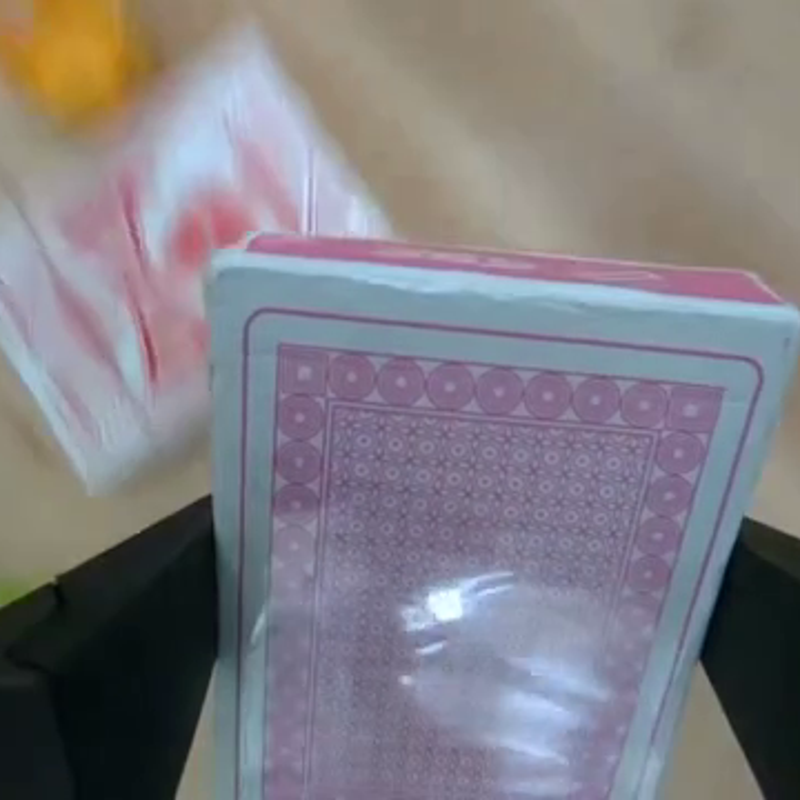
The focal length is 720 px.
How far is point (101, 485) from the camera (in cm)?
17.2
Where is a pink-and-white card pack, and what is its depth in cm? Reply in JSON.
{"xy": [501, 556], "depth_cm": 8.9}
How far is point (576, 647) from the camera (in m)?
0.09
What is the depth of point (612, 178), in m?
0.18
